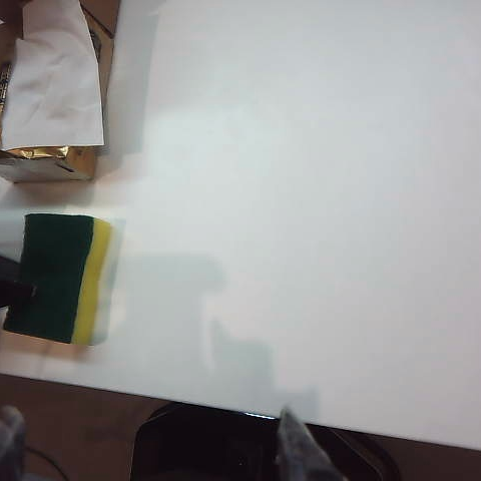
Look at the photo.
Sweeping left in the camera image, does the gripper travel away from or toward the sponge?
Answer:
toward
Suppose the gripper grabbed at its current spot and missed the sponge; from the camera's view, was the sponge to the left or right of the miss?
Answer:
left
